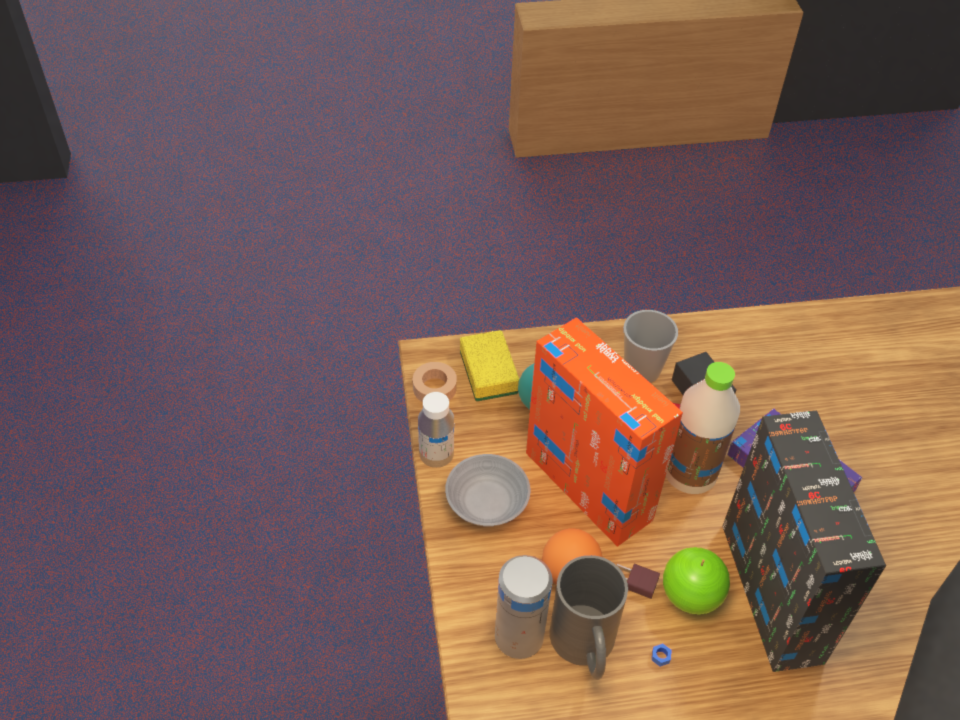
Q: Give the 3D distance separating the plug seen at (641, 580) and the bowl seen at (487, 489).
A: 0.21 m
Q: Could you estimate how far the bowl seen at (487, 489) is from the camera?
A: 1.28 m
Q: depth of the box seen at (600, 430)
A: 1.14 m
